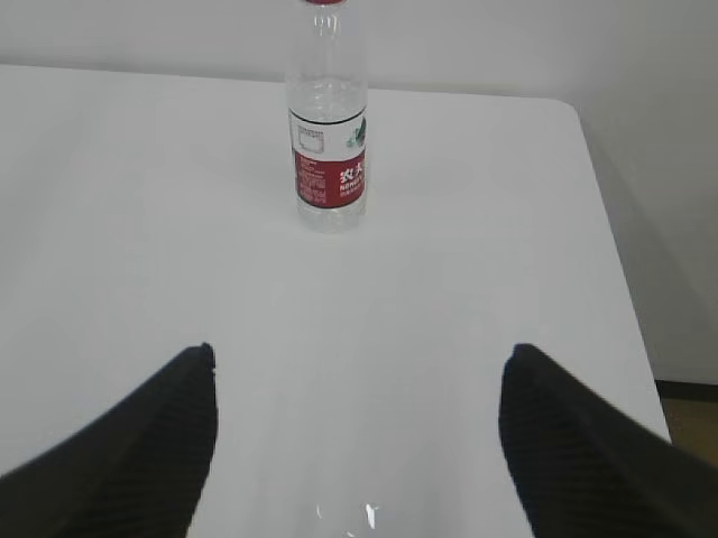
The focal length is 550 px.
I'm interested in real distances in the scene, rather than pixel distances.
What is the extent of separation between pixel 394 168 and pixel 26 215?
0.347 m

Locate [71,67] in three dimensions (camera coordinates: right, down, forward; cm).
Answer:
(-36.4, -22.7, 69.5)

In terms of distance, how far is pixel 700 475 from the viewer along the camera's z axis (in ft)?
0.232

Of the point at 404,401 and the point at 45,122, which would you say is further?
the point at 45,122

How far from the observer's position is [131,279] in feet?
1.515

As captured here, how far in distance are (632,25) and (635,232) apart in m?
0.343

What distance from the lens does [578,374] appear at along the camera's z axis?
0.410 meters

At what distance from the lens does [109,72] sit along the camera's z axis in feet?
2.170

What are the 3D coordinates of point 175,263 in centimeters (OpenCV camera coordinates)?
(-16.0, 1.3, 47.5)

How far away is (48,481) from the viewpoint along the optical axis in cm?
7.0

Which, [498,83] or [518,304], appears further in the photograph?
[498,83]

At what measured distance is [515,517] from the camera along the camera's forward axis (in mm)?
343

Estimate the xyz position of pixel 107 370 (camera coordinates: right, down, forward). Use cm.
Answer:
(-18.6, 8.9, 40.6)

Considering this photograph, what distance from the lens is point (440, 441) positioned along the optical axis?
1.231 feet

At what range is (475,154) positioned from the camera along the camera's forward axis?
0.579 metres

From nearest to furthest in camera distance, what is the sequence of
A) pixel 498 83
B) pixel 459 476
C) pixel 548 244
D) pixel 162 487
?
1. pixel 162 487
2. pixel 459 476
3. pixel 548 244
4. pixel 498 83

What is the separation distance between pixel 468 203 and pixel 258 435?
288 millimetres

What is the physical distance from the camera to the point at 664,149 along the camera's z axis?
709 mm

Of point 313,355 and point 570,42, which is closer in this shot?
point 313,355

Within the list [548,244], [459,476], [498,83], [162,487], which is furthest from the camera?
[498,83]

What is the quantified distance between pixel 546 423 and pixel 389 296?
36.1 cm

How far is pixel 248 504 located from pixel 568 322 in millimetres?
273

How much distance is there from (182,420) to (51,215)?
0.487 meters
